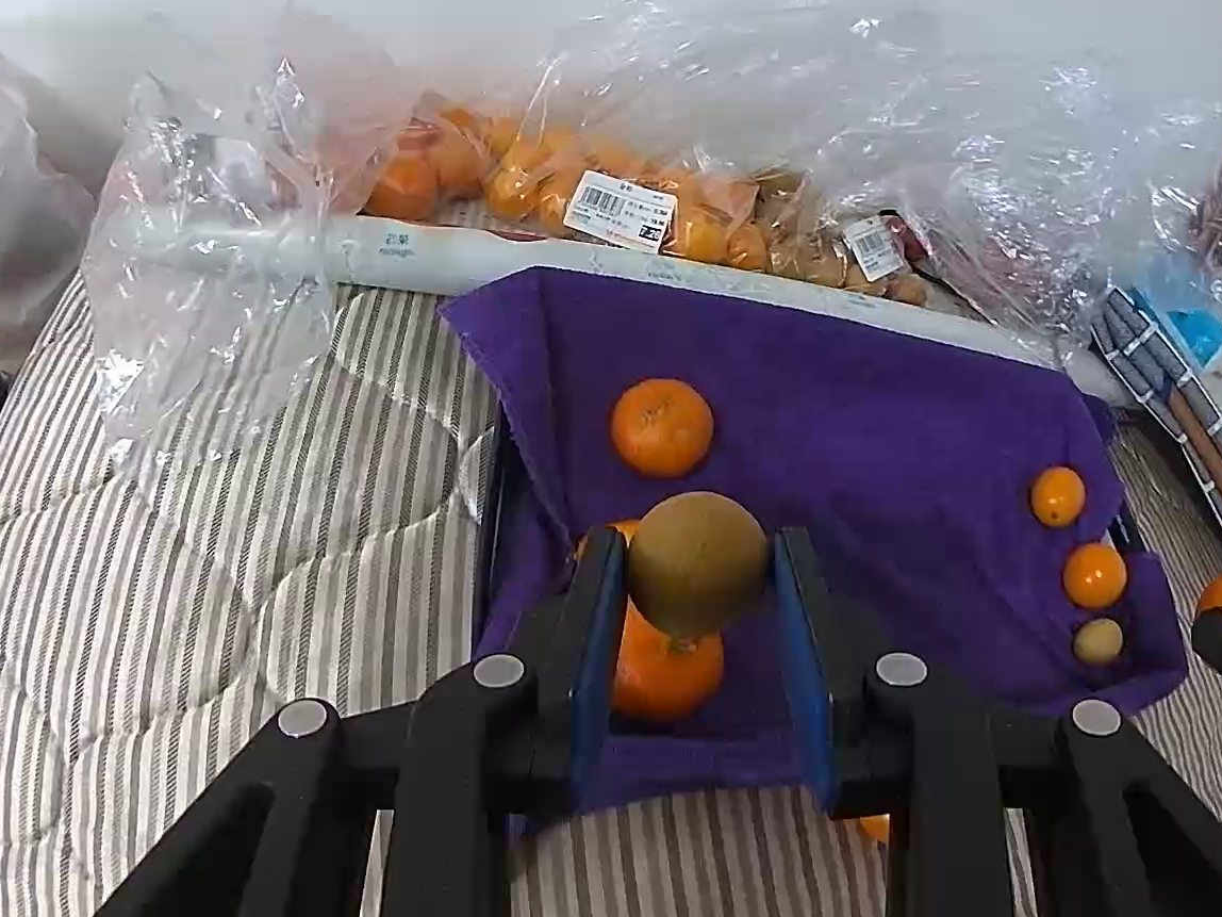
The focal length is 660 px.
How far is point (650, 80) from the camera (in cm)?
36.3
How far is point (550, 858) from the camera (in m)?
0.163
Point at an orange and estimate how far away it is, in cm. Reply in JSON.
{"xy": [662, 421], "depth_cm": 25.7}
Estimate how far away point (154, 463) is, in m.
0.201
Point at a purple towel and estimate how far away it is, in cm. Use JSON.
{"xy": [905, 449], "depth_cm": 32.1}
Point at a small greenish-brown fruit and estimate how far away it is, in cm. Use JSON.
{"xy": [697, 551], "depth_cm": 10.9}
